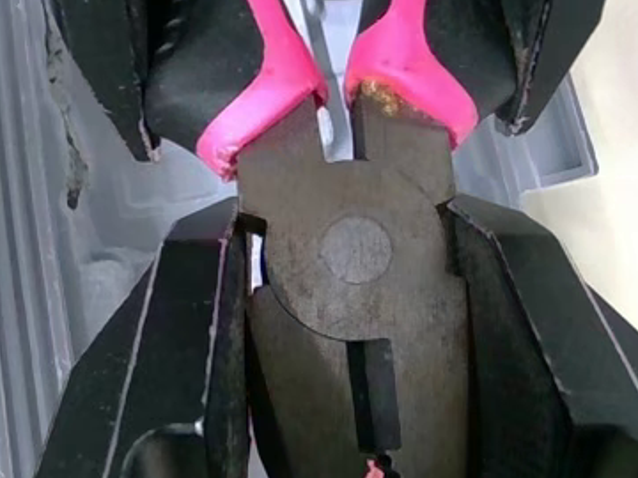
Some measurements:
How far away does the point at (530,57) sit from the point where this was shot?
8.2 cm from the camera.
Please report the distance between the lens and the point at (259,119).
Approximately 8.1 cm.
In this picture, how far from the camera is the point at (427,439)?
It's 7.6 cm away.
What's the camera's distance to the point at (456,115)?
Close to 8.4 cm.
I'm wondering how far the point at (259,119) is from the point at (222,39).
Straight line: 1.0 cm.
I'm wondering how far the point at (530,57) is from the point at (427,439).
Roughly 4.5 cm in a straight line.
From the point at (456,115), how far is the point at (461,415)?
3.4 cm or so.
